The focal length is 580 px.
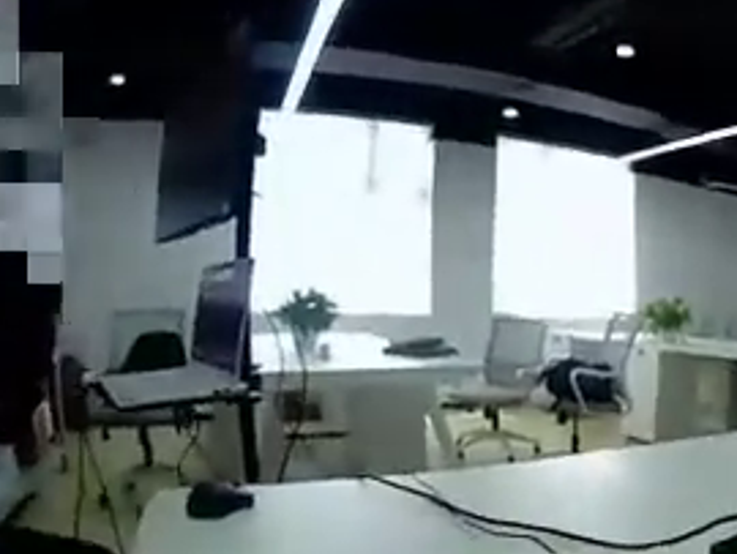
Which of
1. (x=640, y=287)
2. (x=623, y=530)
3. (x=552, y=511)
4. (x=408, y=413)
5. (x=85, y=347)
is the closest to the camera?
(x=623, y=530)

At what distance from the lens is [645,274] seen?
5.399m

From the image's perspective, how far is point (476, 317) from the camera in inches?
208.73

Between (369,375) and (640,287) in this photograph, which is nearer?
(369,375)

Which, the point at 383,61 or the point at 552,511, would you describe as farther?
the point at 383,61

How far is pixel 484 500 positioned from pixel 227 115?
879 mm

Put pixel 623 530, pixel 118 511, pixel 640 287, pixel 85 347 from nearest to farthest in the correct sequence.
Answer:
pixel 623 530 < pixel 118 511 < pixel 85 347 < pixel 640 287

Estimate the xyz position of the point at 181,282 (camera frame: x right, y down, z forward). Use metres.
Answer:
(-1.522, 0.011, 4.494)

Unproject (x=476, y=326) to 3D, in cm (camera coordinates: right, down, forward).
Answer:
(100.5, 45.6, 529.2)

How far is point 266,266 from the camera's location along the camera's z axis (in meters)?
4.802

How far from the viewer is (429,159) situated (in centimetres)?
534.5

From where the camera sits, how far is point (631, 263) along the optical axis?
5583 mm

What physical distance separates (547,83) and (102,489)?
13.766ft

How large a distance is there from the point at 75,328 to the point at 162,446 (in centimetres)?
148.4

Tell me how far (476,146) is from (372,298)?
5.978ft

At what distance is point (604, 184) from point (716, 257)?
1.481 meters

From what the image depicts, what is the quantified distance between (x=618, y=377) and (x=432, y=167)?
9.666ft

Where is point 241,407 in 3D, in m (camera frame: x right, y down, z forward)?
(-0.288, 0.277, 1.230)

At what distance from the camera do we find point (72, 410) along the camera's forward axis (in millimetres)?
3795

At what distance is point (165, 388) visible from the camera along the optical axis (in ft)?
3.638

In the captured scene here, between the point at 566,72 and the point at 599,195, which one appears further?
the point at 599,195

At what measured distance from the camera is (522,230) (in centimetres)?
548.2

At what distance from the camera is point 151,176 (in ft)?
14.862
